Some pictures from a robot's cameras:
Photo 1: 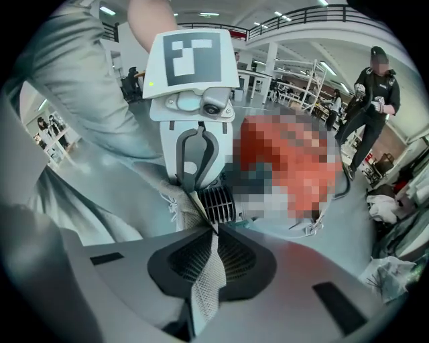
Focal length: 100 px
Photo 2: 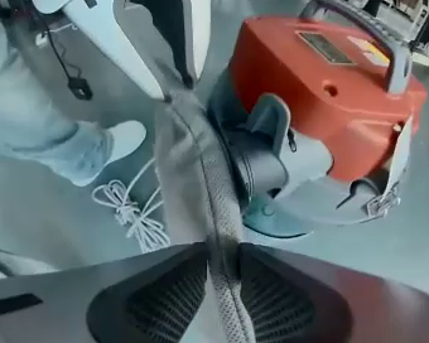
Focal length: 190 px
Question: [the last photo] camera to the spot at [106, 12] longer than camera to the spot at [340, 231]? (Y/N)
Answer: N

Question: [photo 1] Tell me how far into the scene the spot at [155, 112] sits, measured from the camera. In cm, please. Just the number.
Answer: 9.7

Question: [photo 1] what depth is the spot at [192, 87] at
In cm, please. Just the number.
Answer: 7.1

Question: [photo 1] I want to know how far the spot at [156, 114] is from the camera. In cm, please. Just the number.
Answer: 9.9

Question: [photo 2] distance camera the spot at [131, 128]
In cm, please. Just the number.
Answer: 57.8

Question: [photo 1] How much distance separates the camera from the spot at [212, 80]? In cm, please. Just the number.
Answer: 7.0

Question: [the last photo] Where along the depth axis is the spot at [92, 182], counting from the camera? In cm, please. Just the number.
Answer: 51.8

